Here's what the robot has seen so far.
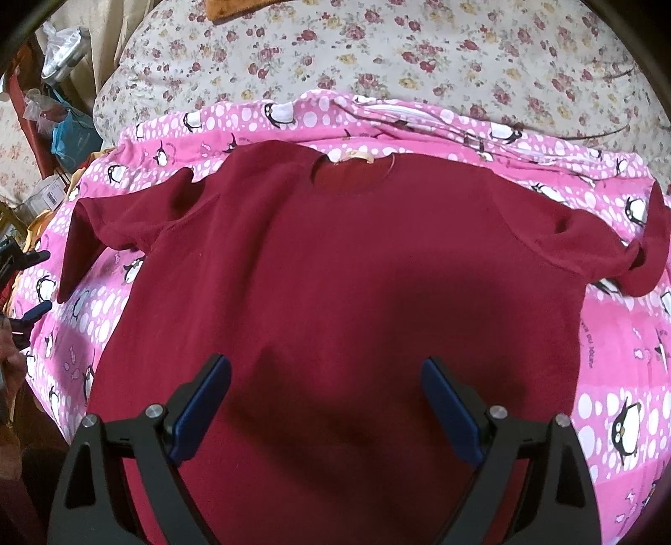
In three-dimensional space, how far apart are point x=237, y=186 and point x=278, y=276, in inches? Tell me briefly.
Roughly 5.1 in in a straight line.
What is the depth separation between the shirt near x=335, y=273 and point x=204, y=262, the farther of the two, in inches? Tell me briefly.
Looks like 1.0 in.
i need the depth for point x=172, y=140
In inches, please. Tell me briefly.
15.0 in from the camera.
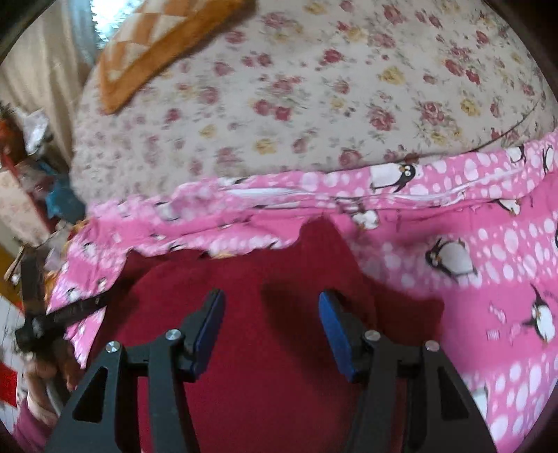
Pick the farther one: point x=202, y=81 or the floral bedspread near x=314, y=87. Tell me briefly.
Point x=202, y=81.
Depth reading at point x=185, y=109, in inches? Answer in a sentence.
It's about 10.9 in away.
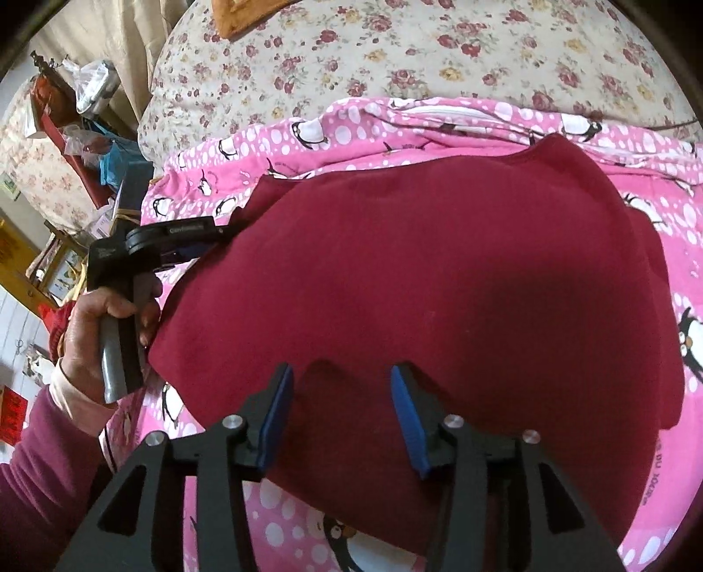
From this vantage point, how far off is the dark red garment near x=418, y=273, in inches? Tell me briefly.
Maybe 5.2 in.
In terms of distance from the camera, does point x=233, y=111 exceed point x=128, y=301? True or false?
True.
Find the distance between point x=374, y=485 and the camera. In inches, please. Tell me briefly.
About 3.5 in.
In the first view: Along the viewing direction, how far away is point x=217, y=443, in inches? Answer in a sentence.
Point x=217, y=443 sits about 4.5 in away.
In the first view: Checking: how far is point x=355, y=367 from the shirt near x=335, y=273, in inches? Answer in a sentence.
My estimate is 2.5 in.
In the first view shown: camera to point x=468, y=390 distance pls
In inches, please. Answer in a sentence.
The depth is 3.2 in.
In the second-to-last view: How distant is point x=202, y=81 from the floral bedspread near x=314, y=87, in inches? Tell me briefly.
roughly 6.8 in
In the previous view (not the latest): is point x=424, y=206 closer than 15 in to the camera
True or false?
True.
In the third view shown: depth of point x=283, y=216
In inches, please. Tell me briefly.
About 8.1 in from the camera.
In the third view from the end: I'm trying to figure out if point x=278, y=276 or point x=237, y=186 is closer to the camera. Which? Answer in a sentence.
Point x=278, y=276 is closest.
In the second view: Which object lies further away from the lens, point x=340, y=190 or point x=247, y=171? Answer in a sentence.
Point x=247, y=171 is deeper.
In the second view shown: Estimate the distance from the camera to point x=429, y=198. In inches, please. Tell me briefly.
6.5 in from the camera.
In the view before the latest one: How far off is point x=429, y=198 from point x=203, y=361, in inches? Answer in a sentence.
I get 8.8 in.
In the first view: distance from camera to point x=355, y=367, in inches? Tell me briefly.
Roughly 5.1 in from the viewpoint.
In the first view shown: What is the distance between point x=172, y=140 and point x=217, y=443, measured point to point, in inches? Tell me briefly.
~20.4 in
